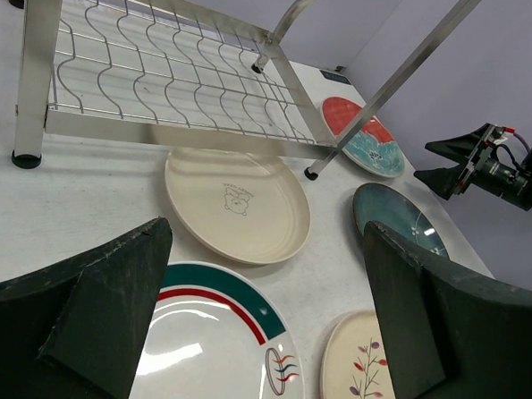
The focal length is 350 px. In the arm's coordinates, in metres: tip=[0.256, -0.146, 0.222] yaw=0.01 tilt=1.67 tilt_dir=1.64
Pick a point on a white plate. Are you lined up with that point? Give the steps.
White plate: pixel (204, 345)
Spot straight below the gripper: (128, 371)
Gap right in the image ≈ 0.057 m
Gap up in the image ≈ 0.030 m
Image right, in the arm's axes = (cos(yaw), sin(yaw)) = (cos(0.01), sin(0.01)) = (1.000, 0.010)
Image up, in the arm's axes = (-sin(yaw), cos(yaw)) = (-0.010, 1.000)
Move = gap right × image right + gap up × image up = 0.057 × (1.000, 0.010) + 0.030 × (-0.010, 1.000) = (0.057, 0.031) m
Goal = tip + move = (0.256, -0.146) + (0.057, 0.031) = (0.313, -0.115) m
Length of the move = √(0.057² + 0.031²) = 0.065 m
Lined up (within 0.02 m)? 0.065 ≥ 0.02, so no
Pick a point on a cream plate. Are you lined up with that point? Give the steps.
Cream plate: pixel (235, 202)
Spot straight below the gripper: (128, 371)
Gap right in the image ≈ 0.067 m
Gap up in the image ≈ 0.208 m
Image right, in the arm's axes = (cos(yaw), sin(yaw)) = (cos(0.01), sin(0.01)) = (1.000, 0.010)
Image up, in the arm's axes = (-sin(yaw), cos(yaw)) = (-0.010, 1.000)
Move = gap right × image right + gap up × image up = 0.067 × (1.000, 0.010) + 0.208 × (-0.010, 1.000) = (0.065, 0.209) m
Goal = tip + move = (0.256, -0.146) + (0.065, 0.209) = (0.321, 0.063) m
Length of the move = √(0.065² + 0.209²) = 0.219 m
Lined up (within 0.02 m)? 0.219 ≥ 0.02, so no
